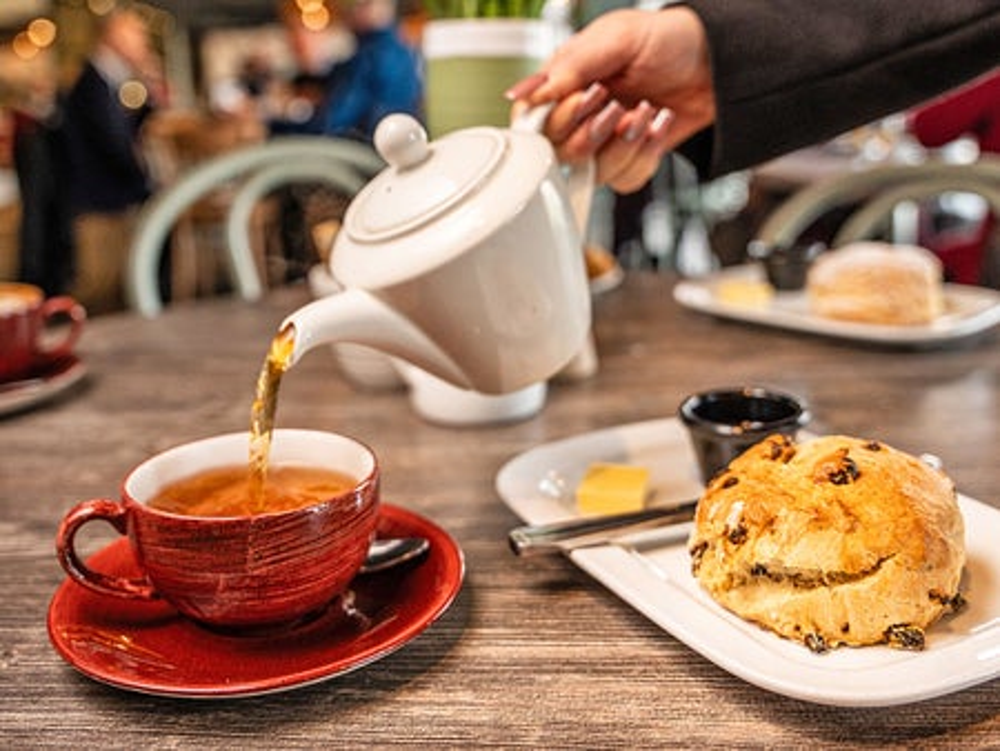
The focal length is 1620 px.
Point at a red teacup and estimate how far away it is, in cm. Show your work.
Pixel: (236, 543)
Edge pixels: (58, 556), (376, 516)
Size in pixels = sqrt((376 - 58)**2 + (556 - 516)**2) = 321 px
Real size ~ 11.2 cm
Depth = focal length * real size / size in pixels = 1620 * 11.2 / 321 = 56.5 cm
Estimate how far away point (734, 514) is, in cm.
58.0
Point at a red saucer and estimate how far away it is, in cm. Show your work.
Pixel: (254, 661)
Edge pixels: (58, 652), (454, 598)
Size in pixels = sqrt((454 - 58)**2 + (652 - 598)**2) = 400 px
Real size ~ 14.3 cm
Depth = focal length * real size / size in pixels = 1620 * 14.3 / 400 = 57.9 cm
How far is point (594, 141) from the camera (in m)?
0.711
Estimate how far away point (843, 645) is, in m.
0.546
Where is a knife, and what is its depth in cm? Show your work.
Pixel: (594, 529)
Edge pixels: (510, 543), (696, 507)
Size in pixels = sqrt((696 - 510)**2 + (543 - 507)**2) = 189 px
Real size ~ 7.5 cm
Depth = focal length * real size / size in pixels = 1620 * 7.5 / 189 = 64.3 cm
